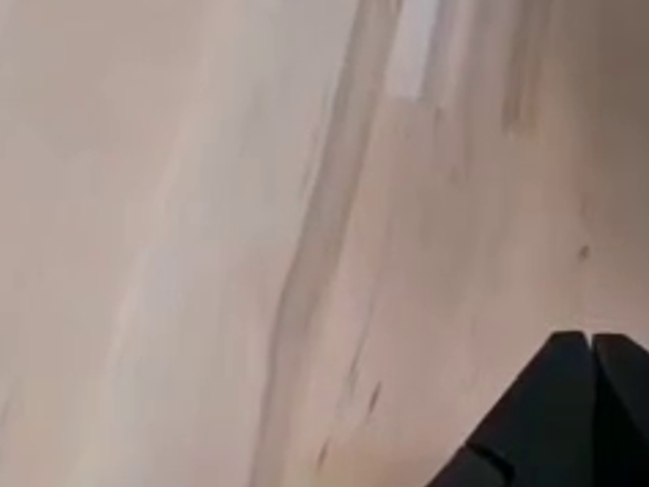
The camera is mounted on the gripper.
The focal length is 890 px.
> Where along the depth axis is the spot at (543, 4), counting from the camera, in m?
0.23 metres
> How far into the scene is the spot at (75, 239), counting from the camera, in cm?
21 centimetres
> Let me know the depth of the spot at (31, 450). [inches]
8 inches
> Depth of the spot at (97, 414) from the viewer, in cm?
20 centimetres
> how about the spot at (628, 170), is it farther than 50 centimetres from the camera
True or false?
false
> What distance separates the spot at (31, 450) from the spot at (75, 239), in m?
0.05 metres
